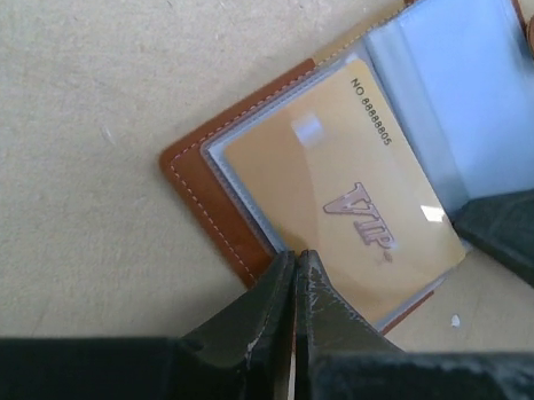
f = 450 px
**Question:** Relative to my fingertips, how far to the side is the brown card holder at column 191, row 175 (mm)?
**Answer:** left 31 mm

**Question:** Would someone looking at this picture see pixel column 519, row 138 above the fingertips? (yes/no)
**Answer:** yes

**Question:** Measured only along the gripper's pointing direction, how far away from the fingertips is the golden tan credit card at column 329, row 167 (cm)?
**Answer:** 2.1 cm

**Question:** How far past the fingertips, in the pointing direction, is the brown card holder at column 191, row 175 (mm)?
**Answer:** 12 mm

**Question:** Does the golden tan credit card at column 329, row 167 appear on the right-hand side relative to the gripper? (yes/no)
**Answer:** yes

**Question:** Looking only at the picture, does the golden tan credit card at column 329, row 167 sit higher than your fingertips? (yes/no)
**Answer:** yes

